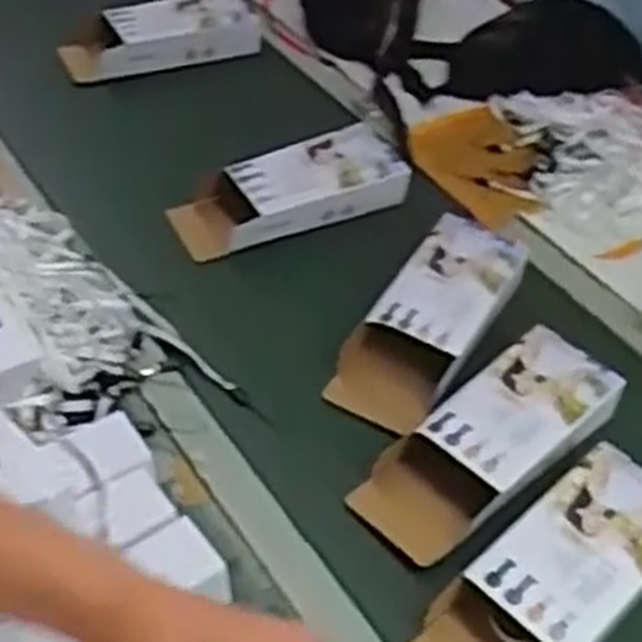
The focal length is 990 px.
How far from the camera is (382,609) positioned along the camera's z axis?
2.577 ft

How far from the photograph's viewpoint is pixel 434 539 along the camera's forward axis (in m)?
0.799

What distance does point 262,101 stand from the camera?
1381mm

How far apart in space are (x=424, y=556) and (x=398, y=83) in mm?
659

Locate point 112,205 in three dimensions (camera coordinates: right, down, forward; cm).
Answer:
(-34.7, -19.2, 164.9)

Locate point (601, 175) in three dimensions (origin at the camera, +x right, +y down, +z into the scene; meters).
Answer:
(0.323, -0.167, 1.127)

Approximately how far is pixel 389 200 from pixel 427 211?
5.5cm

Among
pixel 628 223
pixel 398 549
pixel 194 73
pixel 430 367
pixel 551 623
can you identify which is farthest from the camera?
pixel 194 73

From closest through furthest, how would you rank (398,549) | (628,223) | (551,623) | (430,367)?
(551,623)
(398,549)
(430,367)
(628,223)

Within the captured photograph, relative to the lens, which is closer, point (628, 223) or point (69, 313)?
point (69, 313)

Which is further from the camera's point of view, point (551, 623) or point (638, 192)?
point (638, 192)

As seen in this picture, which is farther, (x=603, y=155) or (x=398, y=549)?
(x=603, y=155)

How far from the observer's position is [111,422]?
760 millimetres

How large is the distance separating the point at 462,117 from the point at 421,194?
18.6 cm

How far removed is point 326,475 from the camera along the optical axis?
2.822 feet

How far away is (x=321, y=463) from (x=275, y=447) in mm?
44

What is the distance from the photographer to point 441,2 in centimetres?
147.3

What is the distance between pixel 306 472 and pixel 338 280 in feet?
0.725

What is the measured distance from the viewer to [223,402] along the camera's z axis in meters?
0.909

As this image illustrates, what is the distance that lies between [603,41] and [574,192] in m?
0.300

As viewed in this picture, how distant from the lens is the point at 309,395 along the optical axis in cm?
91.6

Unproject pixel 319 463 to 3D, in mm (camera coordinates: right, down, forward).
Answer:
(-1, 122, 870)

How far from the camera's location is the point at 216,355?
950mm
